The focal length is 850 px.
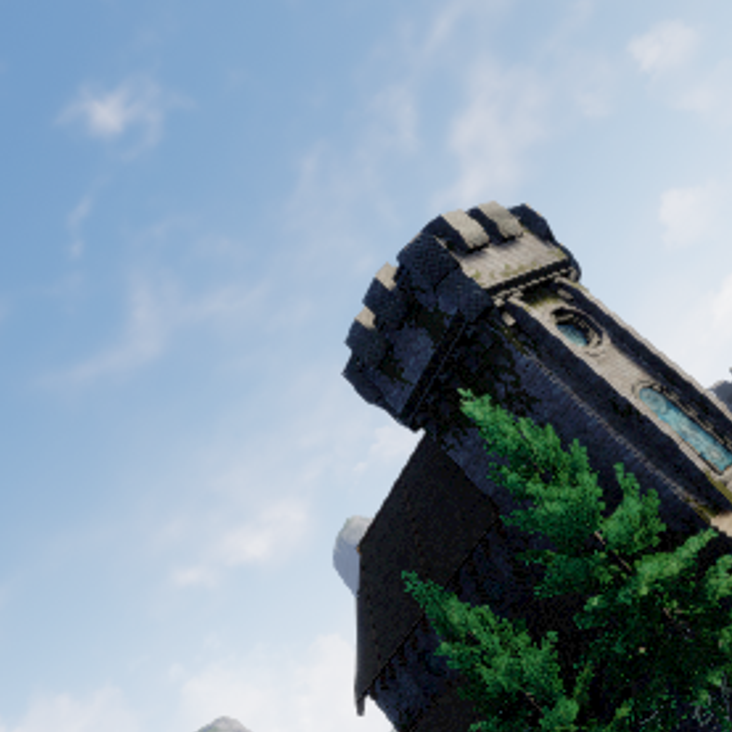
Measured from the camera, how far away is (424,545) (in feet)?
121

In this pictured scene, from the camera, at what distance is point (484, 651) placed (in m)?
25.8

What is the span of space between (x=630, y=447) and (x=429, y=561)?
460 inches

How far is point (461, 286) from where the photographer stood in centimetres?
2986

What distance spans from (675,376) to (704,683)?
13107mm

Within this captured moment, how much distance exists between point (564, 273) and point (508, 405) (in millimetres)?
6161

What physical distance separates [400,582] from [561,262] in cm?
1593

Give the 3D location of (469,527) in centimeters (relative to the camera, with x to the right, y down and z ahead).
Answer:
(393, 620, 3343)

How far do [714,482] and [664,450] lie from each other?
1.71 metres

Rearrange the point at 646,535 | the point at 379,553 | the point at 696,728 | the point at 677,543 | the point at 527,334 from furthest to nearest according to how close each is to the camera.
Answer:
the point at 379,553
the point at 527,334
the point at 677,543
the point at 696,728
the point at 646,535

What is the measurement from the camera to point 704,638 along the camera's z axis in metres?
21.4

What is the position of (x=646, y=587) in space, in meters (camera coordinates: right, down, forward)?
(6.70, 5.31, 21.09)

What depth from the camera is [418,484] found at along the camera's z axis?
38.1 metres

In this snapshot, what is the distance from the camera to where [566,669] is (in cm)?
2793

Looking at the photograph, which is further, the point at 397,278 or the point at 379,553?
the point at 379,553

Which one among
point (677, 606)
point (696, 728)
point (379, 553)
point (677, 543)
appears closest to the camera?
point (677, 606)

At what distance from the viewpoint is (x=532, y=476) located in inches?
935

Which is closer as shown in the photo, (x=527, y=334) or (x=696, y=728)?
(x=696, y=728)

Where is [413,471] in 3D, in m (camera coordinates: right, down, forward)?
(2.09, 4.73, 38.79)

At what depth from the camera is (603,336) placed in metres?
31.3

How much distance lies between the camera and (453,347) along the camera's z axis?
101 feet

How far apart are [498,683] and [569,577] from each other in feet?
14.9

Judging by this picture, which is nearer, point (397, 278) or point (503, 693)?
point (503, 693)
